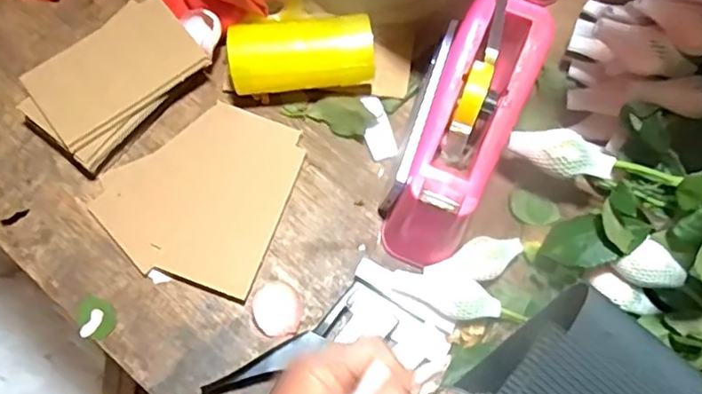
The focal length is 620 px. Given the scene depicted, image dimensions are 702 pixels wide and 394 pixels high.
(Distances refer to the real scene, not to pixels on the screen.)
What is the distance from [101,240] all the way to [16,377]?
2.632 feet

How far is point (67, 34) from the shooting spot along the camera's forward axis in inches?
22.10

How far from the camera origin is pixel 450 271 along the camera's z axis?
1.601ft

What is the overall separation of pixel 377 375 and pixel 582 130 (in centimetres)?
30.4

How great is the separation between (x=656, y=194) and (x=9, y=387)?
1.13 metres

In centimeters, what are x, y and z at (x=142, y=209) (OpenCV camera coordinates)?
(-17.5, 1.1, 51.3)

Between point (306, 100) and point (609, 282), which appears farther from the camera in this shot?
point (306, 100)

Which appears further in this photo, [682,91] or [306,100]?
[306,100]

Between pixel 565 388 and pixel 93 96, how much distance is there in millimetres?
420

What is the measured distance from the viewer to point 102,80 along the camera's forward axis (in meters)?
0.52

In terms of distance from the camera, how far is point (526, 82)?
47.3 cm

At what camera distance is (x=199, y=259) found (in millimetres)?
498

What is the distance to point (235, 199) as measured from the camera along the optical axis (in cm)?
51.2

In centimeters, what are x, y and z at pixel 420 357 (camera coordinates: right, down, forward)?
(5.4, 12.4, 48.2)

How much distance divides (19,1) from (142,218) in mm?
254

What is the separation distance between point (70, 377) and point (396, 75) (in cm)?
92.3

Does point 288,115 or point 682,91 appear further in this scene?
point 288,115

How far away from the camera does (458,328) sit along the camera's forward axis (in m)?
0.49

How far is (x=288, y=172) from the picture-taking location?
1.707ft

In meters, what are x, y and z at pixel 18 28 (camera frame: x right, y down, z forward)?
(-0.306, -0.155, 0.558)

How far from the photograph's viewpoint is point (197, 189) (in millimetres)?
518
